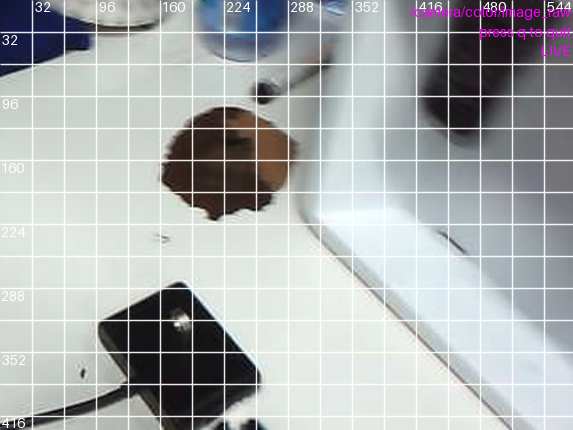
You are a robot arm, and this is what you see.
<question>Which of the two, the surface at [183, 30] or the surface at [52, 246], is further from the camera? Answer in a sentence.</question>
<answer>Between the surface at [183, 30] and the surface at [52, 246], the more distant from the lens is the surface at [183, 30].</answer>
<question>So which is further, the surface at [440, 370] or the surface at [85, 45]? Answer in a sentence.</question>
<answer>In terms of distance to the camera, between the surface at [440, 370] and the surface at [85, 45] the larger belongs to the surface at [85, 45].</answer>
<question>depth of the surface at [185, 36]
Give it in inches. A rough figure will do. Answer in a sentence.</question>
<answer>From where the picture was taken, the surface at [185, 36] is about 23 inches away.</answer>
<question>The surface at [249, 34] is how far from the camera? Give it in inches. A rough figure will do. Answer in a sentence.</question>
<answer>From the lens, the surface at [249, 34] is about 22 inches away.</answer>
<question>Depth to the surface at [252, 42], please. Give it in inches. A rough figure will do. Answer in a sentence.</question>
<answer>The estimated depth of the surface at [252, 42] from the camera is 22 inches.</answer>
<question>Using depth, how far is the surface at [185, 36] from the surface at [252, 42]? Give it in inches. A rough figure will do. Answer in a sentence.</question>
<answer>A straight line from the surface at [185, 36] to the surface at [252, 42] would be 2 inches long.</answer>
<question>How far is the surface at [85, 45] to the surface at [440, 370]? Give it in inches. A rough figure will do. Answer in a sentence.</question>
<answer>The distance of the surface at [85, 45] from the surface at [440, 370] is about 14 inches.</answer>
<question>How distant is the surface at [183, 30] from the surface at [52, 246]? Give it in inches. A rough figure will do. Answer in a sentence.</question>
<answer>The surface at [52, 246] and the surface at [183, 30] are 9 inches apart.</answer>
